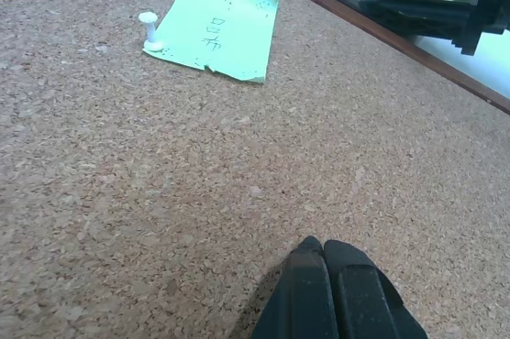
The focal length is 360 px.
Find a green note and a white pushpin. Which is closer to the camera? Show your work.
Green note: pixel (221, 36), depth ≈ 17.0 cm
White pushpin: pixel (148, 18), depth ≈ 13.4 cm
Compare the depths: 13.4 < 17.0
Closer to the camera: white pushpin
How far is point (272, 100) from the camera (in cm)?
15.1
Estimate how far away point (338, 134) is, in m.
0.152
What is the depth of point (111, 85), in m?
0.125
